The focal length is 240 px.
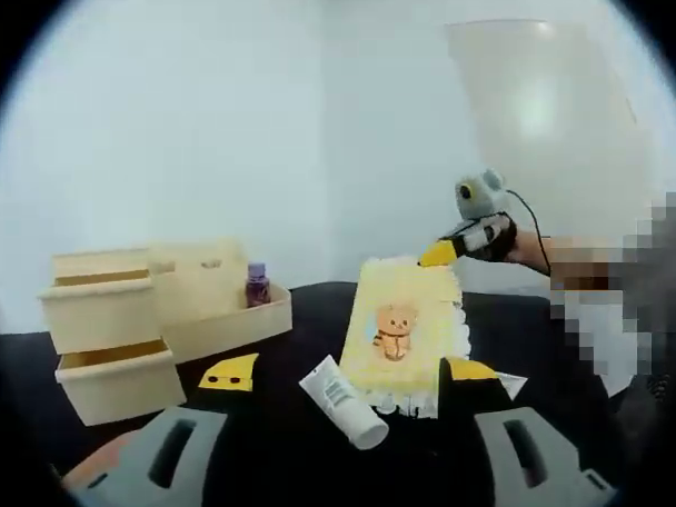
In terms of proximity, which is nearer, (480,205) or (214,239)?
(480,205)

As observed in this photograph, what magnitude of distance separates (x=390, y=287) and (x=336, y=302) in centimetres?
27.4

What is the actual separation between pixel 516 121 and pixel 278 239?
72.5 centimetres

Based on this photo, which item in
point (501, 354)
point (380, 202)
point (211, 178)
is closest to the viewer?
point (501, 354)

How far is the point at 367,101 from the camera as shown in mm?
652

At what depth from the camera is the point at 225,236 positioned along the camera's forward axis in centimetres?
51.1

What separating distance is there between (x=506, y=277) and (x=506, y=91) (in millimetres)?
502

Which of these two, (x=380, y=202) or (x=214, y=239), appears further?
(x=380, y=202)

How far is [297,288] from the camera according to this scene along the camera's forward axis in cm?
69.6

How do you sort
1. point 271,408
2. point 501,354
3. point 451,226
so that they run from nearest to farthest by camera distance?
point 271,408 < point 501,354 < point 451,226

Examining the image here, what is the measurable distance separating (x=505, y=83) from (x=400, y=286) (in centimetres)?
63.6

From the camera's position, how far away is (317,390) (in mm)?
182

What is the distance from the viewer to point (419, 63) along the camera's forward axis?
0.53 metres

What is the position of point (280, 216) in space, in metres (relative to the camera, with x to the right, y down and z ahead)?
(-0.160, -0.104, 0.640)

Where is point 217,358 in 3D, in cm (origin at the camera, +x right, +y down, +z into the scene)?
(-15.7, 13.5, 25.3)

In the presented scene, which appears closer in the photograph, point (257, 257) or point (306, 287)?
point (257, 257)

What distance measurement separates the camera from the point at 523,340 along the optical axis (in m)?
0.24

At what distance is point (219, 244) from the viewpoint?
0.46 metres

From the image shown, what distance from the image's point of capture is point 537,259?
0.27 meters

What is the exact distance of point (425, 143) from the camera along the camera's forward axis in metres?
0.56

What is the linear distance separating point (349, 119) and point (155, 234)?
66.3 centimetres

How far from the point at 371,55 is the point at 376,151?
40.9cm

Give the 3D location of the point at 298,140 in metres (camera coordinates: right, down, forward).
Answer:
(-0.125, -0.350, 0.667)
